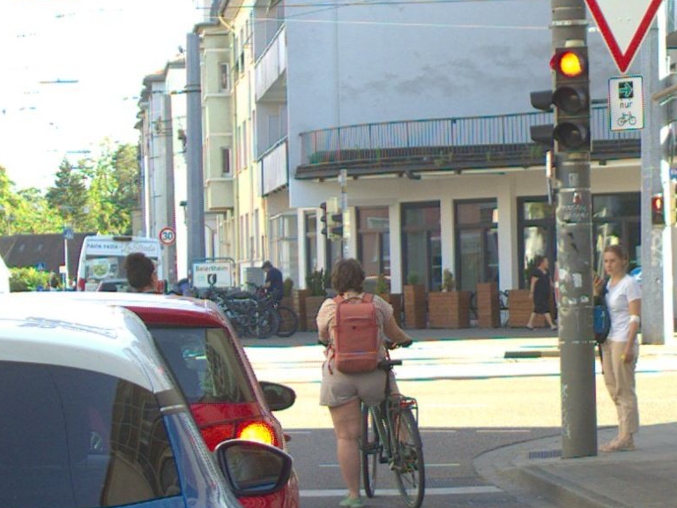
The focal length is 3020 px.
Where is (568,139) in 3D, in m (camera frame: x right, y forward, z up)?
(5.64, 74.38, 2.80)

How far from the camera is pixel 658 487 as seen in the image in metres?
19.4

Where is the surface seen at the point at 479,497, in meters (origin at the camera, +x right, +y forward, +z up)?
(0.98, 20.85, -1.67)

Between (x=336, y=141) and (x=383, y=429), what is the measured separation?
53975 mm

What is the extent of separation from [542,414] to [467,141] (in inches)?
1728

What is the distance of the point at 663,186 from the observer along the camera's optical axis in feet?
224

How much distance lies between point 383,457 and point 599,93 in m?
54.7

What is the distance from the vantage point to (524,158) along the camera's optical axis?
66795mm

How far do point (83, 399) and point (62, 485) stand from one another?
226 mm

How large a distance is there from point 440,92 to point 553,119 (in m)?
2.87

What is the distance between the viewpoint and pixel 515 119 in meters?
74.3

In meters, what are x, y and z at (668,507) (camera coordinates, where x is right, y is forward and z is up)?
(1.98, 18.14, -1.51)

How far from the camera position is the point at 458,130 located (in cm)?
7416

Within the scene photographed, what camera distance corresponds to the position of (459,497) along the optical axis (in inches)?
822

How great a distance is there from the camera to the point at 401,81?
74050 millimetres

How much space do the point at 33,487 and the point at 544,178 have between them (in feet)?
214

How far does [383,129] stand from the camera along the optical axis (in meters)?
74.0

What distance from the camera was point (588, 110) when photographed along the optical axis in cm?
7441
